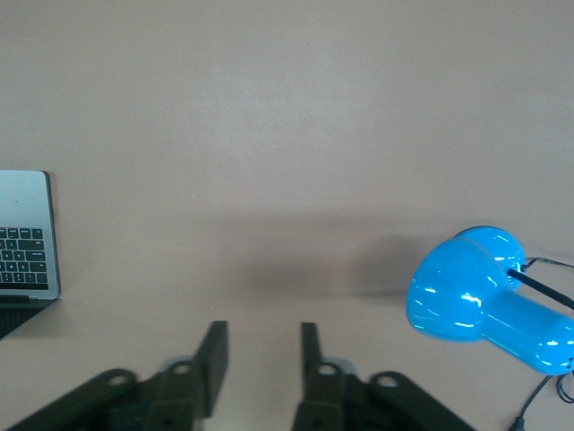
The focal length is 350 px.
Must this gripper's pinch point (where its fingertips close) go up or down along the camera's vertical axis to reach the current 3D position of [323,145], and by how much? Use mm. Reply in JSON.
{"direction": "up", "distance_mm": 171}

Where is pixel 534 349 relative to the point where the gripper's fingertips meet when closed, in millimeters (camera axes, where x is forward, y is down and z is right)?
(120, 50, 214)

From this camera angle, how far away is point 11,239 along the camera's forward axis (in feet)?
1.81

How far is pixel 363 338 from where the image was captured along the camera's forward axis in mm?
592

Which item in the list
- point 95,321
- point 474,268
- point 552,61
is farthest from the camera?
point 95,321

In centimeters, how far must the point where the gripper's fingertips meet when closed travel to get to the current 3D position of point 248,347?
46.5

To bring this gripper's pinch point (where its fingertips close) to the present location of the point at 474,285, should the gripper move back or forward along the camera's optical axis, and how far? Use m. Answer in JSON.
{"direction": "forward", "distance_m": 0.172}

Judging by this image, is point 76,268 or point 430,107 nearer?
point 430,107

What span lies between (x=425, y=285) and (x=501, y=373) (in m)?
0.40

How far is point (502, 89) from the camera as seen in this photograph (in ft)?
1.72

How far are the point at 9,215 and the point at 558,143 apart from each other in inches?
34.33

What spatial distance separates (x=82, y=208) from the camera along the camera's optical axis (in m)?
0.55

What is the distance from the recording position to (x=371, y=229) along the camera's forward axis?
0.56 meters

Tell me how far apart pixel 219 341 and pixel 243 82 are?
45.4cm

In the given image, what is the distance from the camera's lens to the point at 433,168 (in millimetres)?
543

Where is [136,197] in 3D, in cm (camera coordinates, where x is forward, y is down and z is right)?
(54.9, -3.1, -24.2)

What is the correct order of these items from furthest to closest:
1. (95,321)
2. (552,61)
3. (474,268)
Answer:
(95,321), (552,61), (474,268)

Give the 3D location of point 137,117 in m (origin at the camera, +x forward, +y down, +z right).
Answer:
(0.528, -0.152, -0.232)

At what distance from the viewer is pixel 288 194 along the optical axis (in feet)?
1.80

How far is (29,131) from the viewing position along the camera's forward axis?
1.743 feet

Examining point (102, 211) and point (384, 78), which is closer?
point (384, 78)

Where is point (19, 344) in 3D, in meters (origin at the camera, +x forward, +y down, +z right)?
(0.592, 0.219, -0.465)

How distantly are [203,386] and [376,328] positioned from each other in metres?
0.52

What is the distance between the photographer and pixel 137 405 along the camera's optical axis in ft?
0.35

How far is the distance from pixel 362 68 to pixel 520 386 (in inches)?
24.01

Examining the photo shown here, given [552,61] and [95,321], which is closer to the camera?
[552,61]

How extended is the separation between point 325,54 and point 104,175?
388 millimetres
